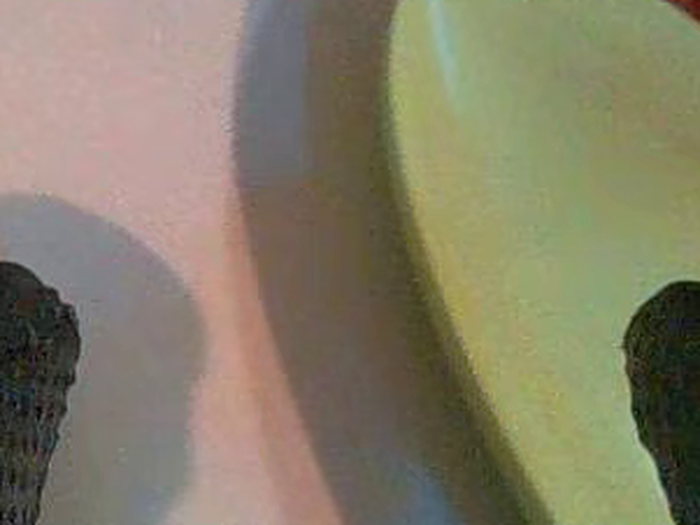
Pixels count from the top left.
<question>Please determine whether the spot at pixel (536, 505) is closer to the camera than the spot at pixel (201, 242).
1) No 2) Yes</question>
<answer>2</answer>
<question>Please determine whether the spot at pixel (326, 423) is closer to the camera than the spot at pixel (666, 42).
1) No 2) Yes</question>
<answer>2</answer>
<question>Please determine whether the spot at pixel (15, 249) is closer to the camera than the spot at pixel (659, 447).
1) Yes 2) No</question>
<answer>2</answer>
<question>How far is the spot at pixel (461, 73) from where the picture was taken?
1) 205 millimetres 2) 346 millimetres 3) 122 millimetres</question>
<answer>1</answer>
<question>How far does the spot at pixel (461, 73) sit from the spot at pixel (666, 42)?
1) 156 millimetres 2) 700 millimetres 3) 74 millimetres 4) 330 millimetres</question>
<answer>3</answer>
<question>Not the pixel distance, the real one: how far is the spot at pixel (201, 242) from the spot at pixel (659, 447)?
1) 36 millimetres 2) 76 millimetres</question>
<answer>2</answer>
